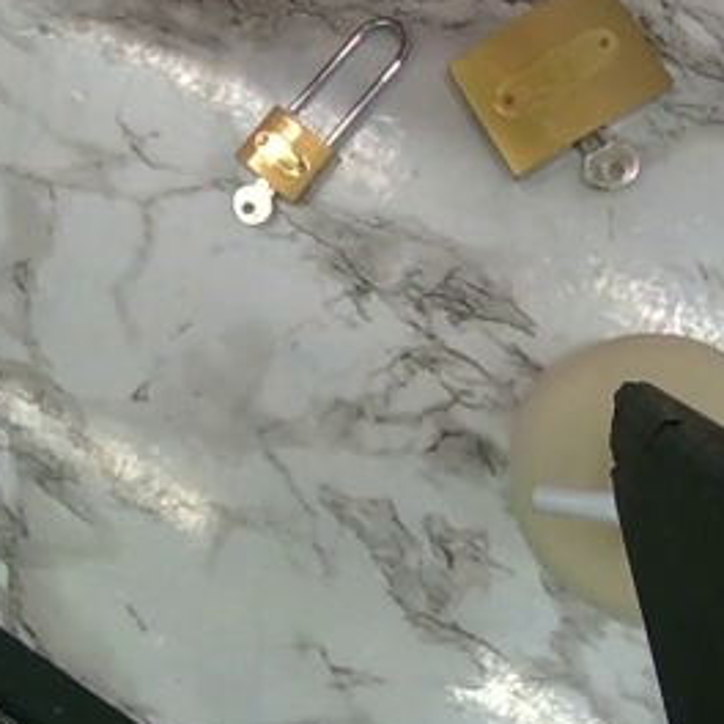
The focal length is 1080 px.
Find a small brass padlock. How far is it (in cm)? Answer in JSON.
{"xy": [289, 154], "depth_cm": 41.3}
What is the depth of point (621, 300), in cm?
39.8
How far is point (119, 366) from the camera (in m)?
0.426
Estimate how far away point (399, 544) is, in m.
0.403
